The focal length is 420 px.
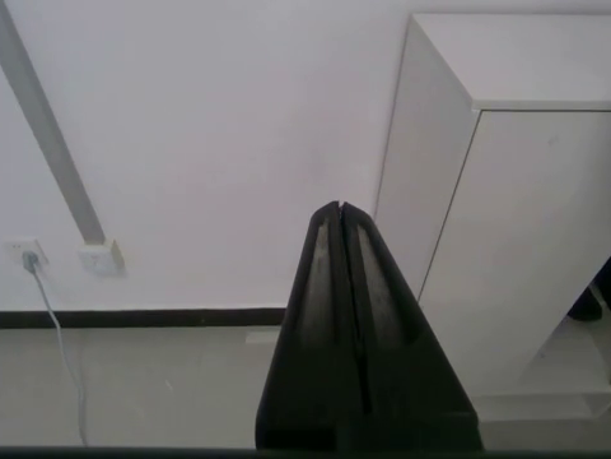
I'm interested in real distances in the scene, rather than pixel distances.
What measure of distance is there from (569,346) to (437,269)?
55.7 centimetres

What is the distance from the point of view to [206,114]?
61.2 centimetres

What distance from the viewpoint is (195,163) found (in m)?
0.671

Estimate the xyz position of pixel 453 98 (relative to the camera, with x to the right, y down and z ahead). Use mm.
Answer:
(141, -124, 396)

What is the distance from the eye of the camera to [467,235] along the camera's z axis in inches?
17.24

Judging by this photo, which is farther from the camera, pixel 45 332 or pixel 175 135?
pixel 45 332

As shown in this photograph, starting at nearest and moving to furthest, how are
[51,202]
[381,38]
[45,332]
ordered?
[381,38] → [51,202] → [45,332]

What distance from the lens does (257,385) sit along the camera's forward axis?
866mm

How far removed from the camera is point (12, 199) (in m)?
0.711

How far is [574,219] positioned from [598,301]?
1.163 feet

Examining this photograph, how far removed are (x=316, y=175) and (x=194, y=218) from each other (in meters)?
0.236

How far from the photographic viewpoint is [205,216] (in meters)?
0.749

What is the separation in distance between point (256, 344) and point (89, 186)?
19.19 inches

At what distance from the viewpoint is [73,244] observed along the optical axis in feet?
2.577

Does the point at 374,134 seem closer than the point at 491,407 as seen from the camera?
Yes

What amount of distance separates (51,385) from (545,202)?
0.982 m

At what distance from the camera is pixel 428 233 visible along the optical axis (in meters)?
0.480

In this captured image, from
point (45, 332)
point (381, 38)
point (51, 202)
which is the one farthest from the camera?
point (45, 332)

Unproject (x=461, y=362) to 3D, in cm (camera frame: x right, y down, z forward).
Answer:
(24.3, 20.7, 64.2)

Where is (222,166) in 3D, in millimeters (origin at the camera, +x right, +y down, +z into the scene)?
(-135, -102, 677)

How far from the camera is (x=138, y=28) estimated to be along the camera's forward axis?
52.9 cm

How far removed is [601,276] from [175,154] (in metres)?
0.741
